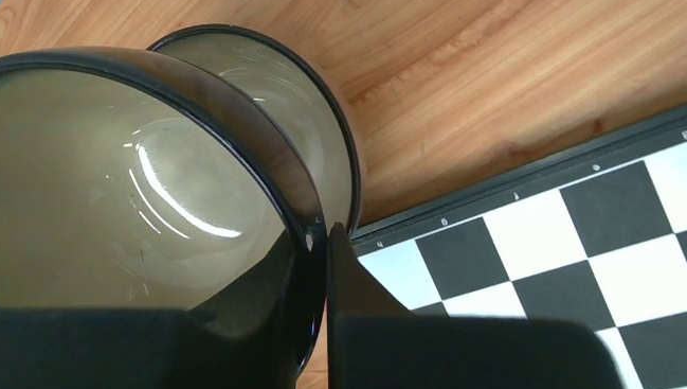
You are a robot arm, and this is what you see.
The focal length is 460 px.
<question>What's the distance from my viewpoint to pixel (x=292, y=117)? No need to be exact. Tell me briefly.</question>
<answer>In camera coordinates, pixel (x=292, y=117) has a depth of 19 cm.</answer>
<question>Identify the one closer to the camera: pixel (x=541, y=323) or pixel (x=673, y=106). Tell me briefly.</question>
<answer>Of the two, pixel (x=541, y=323) and pixel (x=673, y=106), the one nearest the camera is pixel (x=541, y=323).</answer>
<question>Could you estimate how far pixel (x=561, y=94) is from the camera? No need to be exact. Tell me briefly.</question>
<answer>Measured from the camera, pixel (x=561, y=94) is 21 cm away.</answer>
<question>Would pixel (x=274, y=78) be more than 30 cm from the camera in this shot? (yes/no)</question>
<answer>No</answer>
<question>Between pixel (x=292, y=117) and pixel (x=274, y=78), how far is it? No need to be exact. Tell me briefly.</question>
<answer>The 3D distance between pixel (x=274, y=78) and pixel (x=292, y=117) comes to 2 cm.</answer>
<question>does the camera sit more than 40 cm from pixel (x=630, y=217)
(yes/no)</question>
<answer>No</answer>
